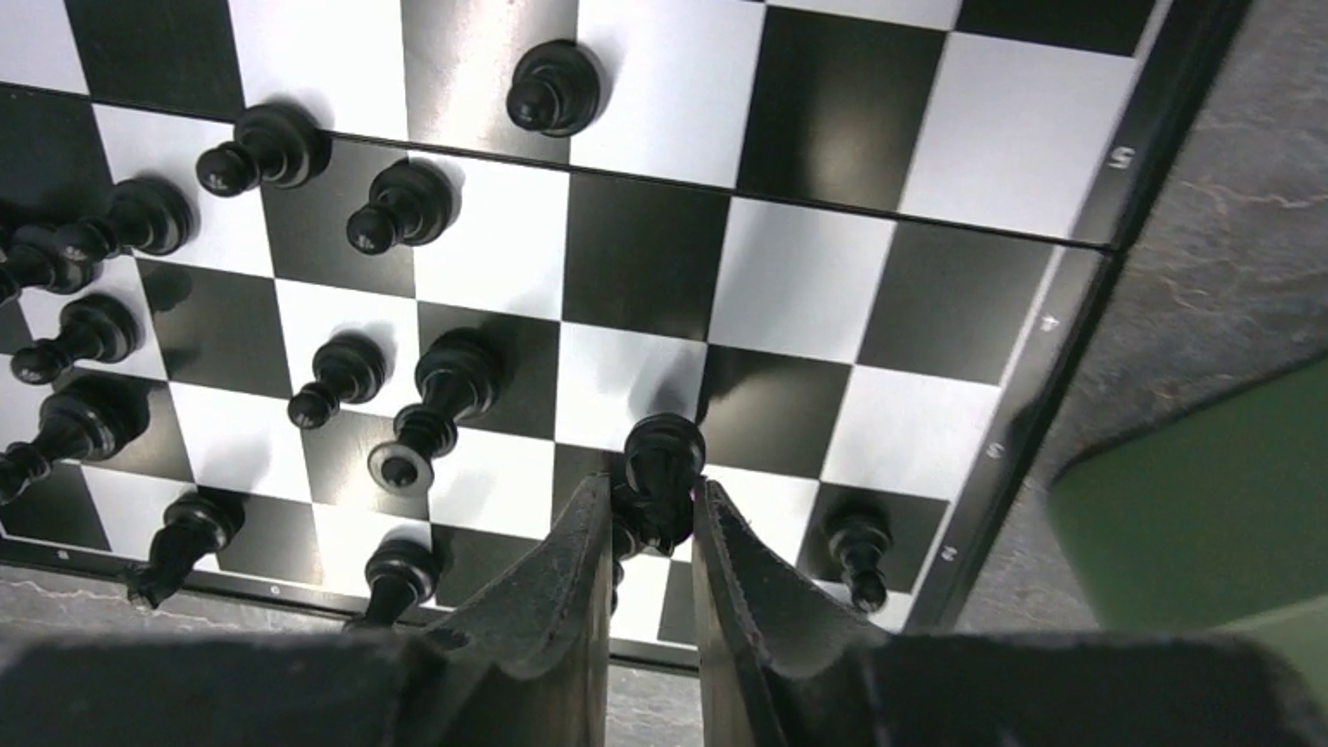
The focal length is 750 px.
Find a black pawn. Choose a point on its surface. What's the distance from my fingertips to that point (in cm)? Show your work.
Where the fingertips would meet: pixel (653, 496), depth ≈ 14.9 cm
Black pawn: pixel (349, 368), depth ≈ 16.4 cm
Forward = object depth - fingertip depth = 16.4 - 14.9 = 1.5 cm
Right of the fingertips ≈ -6.7 cm
Down from the fingertips ≈ -2.6 cm
Distance = √(forward² + right² + down²) = √(1.5² + (-6.7)² + (-2.6)²) = 7.3 cm
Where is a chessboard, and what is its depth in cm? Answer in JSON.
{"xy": [802, 259], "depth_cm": 14.8}
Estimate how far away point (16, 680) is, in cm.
3.3
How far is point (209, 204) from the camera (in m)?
0.153
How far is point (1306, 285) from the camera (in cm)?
15.8
